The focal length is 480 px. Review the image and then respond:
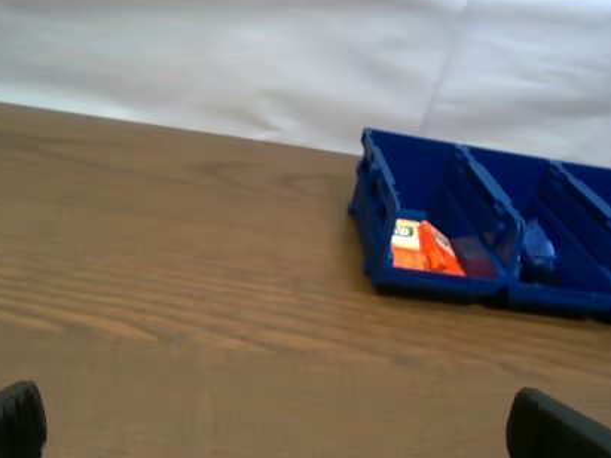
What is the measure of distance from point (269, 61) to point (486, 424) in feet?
1.400

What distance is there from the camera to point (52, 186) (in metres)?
0.428

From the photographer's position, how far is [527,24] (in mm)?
554

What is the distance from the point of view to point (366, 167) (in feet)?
1.460

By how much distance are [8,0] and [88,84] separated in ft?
0.374

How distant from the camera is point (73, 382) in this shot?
0.266 meters

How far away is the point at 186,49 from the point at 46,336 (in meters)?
0.370

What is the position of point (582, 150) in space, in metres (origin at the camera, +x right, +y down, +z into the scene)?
(0.353, -0.100, 0.647)

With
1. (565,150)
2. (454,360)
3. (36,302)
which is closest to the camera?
(36,302)

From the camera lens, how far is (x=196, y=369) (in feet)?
0.964

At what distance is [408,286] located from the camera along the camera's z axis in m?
0.385

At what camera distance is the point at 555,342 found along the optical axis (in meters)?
0.392

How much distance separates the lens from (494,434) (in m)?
0.303

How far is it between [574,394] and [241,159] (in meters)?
0.385

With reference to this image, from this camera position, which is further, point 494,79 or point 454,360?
point 494,79

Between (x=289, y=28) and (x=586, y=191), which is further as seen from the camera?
(x=289, y=28)

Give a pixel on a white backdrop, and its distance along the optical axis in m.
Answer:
(249,45), 0.541 m

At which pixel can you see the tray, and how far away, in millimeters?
(544, 246), 442 millimeters

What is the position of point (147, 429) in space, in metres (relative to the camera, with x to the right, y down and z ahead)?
(-0.086, 0.109, 0.254)
